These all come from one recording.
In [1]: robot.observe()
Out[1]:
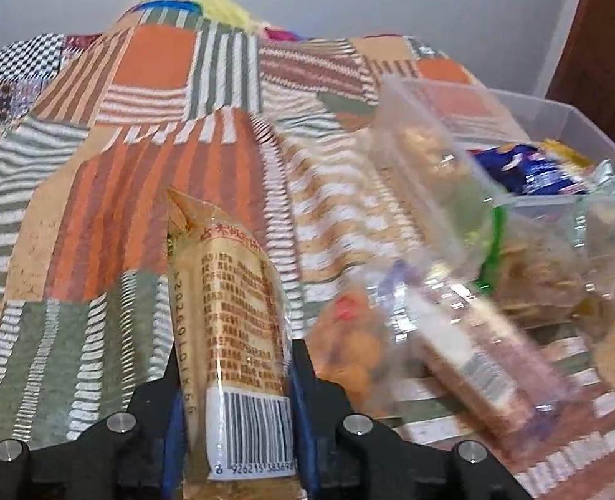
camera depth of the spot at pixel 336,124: 38.8 cm.
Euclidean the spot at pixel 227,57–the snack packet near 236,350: 55.8 cm.
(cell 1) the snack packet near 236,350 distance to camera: 8.2 cm.
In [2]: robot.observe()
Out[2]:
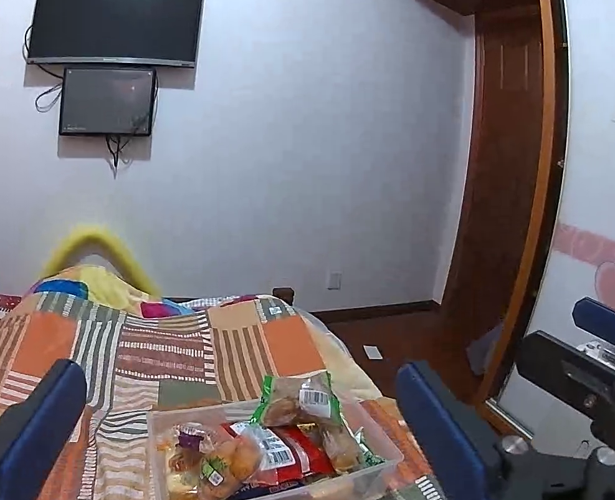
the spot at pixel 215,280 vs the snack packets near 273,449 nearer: The snack packets near 273,449.
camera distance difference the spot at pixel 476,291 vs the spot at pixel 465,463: 207.7 cm.
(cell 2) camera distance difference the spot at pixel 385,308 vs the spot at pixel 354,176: 38.4 cm.
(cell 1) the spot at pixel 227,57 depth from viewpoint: 52.9 cm.
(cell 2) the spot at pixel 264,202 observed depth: 180.3 cm.
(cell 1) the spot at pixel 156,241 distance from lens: 23.3 cm.
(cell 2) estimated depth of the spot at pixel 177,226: 164.4 cm.
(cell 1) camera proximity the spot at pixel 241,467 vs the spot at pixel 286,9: The spot at pixel 241,467.
